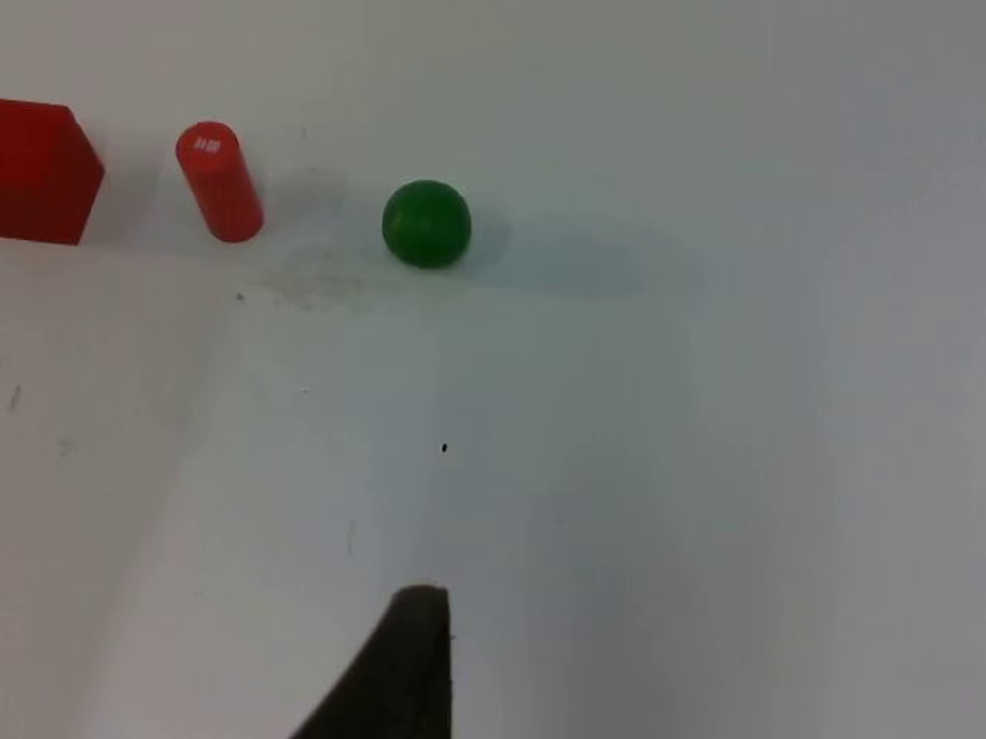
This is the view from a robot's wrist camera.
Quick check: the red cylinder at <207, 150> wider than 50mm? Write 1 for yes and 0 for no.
0

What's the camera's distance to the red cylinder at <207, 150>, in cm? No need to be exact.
Looks like 43cm.

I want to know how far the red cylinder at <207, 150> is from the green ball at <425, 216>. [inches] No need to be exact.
I'd say 4in.

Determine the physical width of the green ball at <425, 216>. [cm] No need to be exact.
4cm, roughly.

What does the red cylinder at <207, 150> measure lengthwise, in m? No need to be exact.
close to 0.06m

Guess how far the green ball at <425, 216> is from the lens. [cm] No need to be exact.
45cm, roughly.

